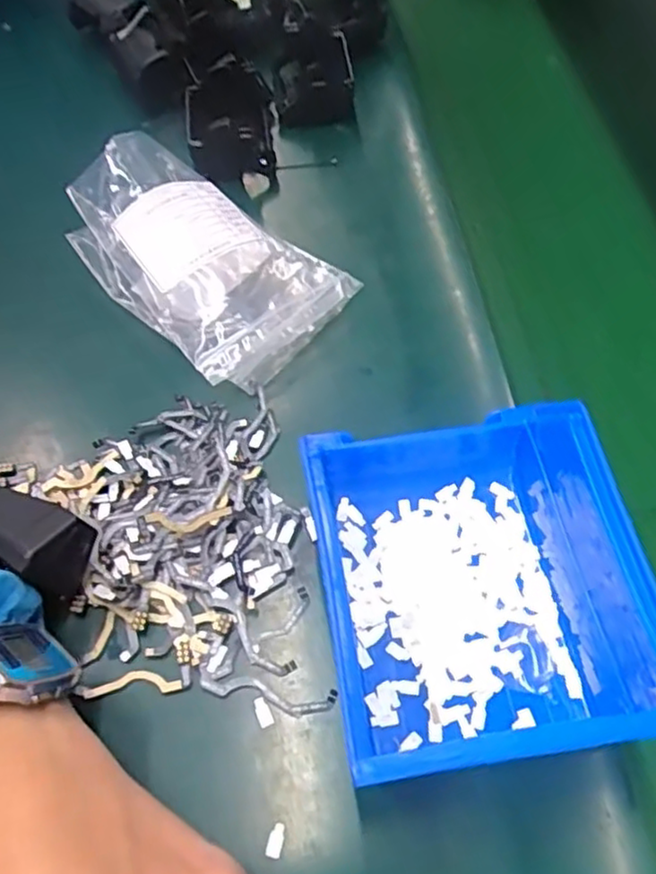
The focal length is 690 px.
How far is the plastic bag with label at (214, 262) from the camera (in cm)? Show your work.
Edges: (90, 164), (302, 348)
True span ≈ 15.3 cm
Apparent span = √((302 − 90)² + (348 − 164)²) = 281 px
Distance = focal length × true span / apparent span = 690 × 15.3 / 281 = 37.6 cm
